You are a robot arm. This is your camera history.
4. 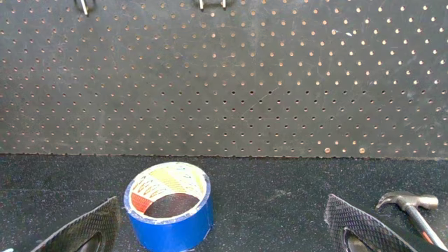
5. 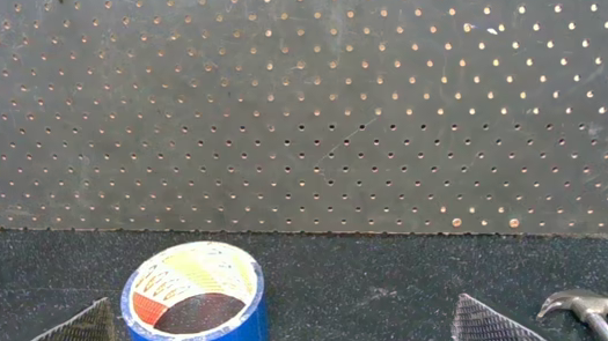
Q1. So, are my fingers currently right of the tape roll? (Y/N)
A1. Y

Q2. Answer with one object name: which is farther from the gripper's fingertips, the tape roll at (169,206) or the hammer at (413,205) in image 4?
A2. hammer

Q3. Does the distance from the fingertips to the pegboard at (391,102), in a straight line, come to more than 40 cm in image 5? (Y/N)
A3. N

